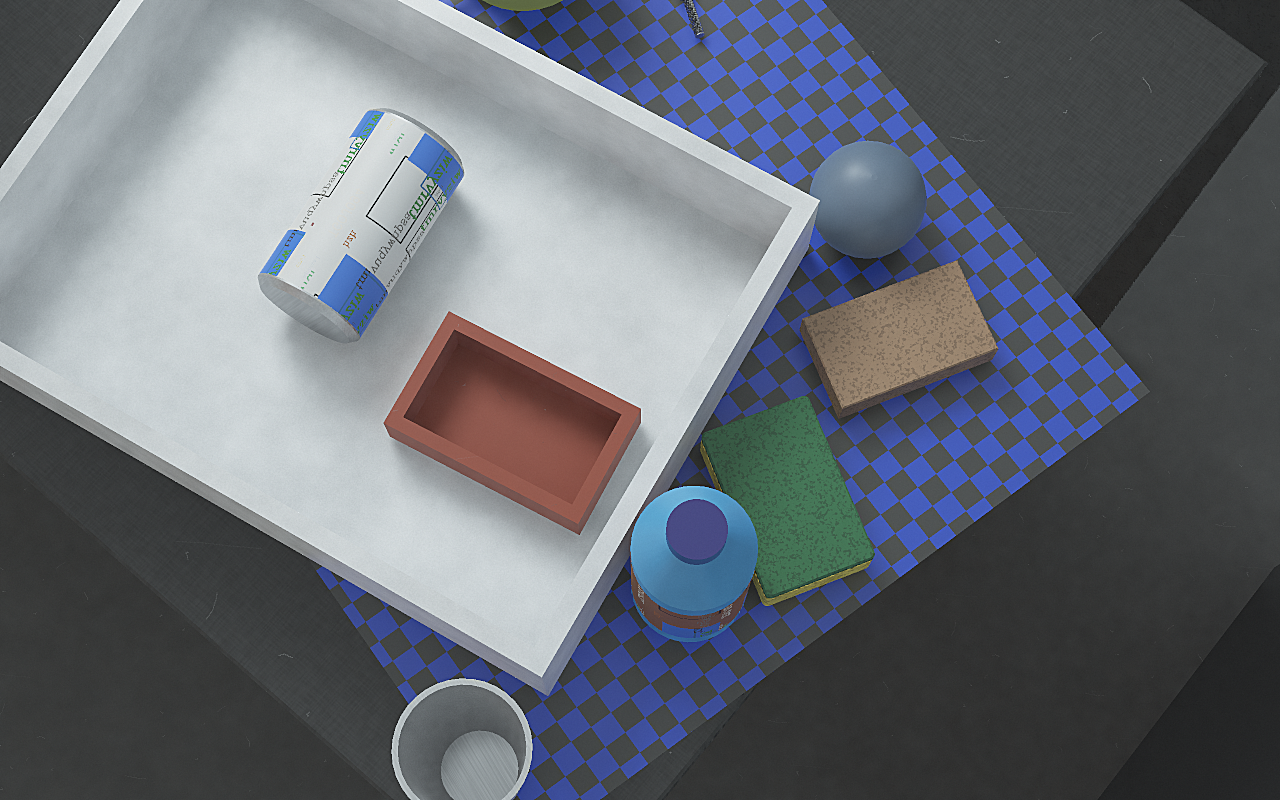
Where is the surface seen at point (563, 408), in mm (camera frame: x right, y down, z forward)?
(-43, 5, 1091)

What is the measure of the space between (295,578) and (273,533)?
3.2 centimetres

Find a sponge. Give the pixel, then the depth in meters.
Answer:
[789,498], 1.052 meters

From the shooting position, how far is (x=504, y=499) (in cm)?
107.9

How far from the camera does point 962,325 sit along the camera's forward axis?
1087 mm

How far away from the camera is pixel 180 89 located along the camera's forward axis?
114.8 cm

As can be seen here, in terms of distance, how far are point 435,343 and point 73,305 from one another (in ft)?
0.713

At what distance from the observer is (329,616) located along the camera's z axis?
1.064 metres

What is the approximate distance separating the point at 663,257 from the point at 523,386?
113mm

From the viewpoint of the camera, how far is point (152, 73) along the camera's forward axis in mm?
1140

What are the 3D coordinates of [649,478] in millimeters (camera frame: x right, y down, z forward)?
(5, 41, 1008)

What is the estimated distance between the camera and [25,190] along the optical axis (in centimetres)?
107.0

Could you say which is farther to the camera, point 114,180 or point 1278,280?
point 1278,280

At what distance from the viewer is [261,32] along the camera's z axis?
1.158 m

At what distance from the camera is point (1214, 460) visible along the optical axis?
1828 mm

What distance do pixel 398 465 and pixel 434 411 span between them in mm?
37

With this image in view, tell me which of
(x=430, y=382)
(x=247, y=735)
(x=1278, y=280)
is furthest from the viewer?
(x=1278, y=280)

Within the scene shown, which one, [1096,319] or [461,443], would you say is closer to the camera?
[461,443]

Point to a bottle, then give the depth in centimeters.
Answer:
(692, 563), 93.5 centimeters
